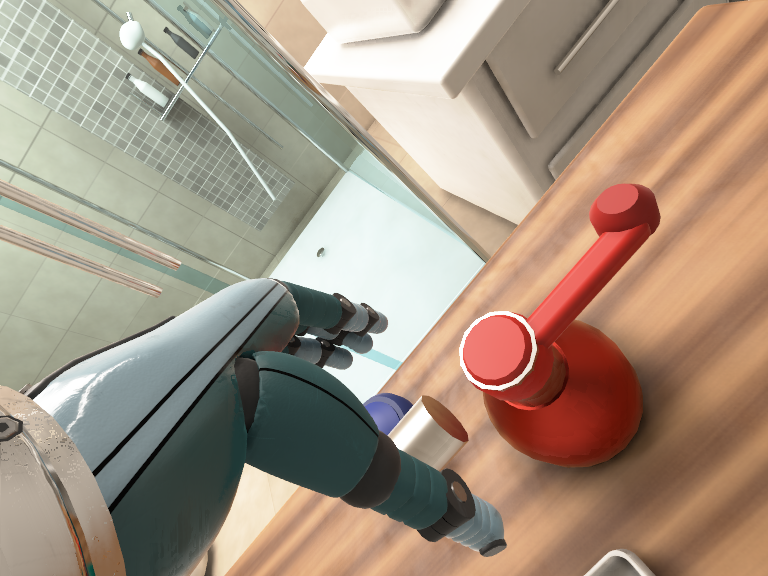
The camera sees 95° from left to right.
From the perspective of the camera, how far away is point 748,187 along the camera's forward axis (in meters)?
0.292

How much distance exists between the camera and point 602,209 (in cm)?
22.1

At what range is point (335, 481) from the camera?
3.17 inches

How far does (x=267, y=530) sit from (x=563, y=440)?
1.463 ft

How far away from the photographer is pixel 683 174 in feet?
1.082

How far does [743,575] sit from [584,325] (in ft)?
0.565

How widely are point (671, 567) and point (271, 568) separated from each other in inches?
17.70

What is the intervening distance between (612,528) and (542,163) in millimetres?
866

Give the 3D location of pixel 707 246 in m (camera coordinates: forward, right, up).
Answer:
(0.294, 0.270, 0.035)

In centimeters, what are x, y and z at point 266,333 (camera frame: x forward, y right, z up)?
(9.2, -3.1, -1.2)

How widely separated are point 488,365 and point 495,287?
19.9cm

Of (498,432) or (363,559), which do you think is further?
(363,559)

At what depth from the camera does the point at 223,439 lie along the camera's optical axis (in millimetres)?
63

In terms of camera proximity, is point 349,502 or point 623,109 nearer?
point 349,502

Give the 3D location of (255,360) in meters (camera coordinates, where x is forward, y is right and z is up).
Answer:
(0.086, -0.031, -0.018)

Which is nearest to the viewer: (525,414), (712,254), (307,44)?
(525,414)

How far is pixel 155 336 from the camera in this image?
0.072 meters

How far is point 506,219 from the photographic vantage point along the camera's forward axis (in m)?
1.448

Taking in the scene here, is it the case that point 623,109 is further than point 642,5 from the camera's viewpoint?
No

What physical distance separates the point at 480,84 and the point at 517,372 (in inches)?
28.13

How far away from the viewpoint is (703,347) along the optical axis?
0.269 metres

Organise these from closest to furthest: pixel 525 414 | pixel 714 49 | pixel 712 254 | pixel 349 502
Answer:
pixel 349 502 → pixel 525 414 → pixel 712 254 → pixel 714 49

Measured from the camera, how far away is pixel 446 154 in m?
1.213
